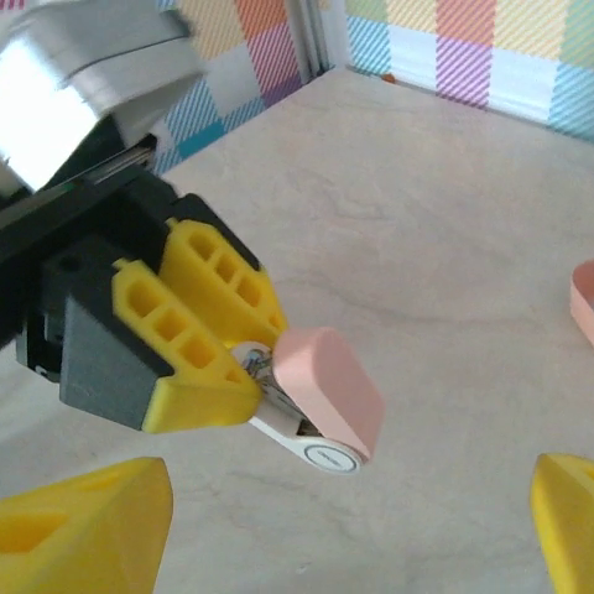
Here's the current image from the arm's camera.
How far is the pink stapler from where the picture was taken? Round it. Write numbers in words. -> sixteen centimetres
Determine whether the pink stapler is wider than 9 centimetres. Reply YES or NO. -> NO
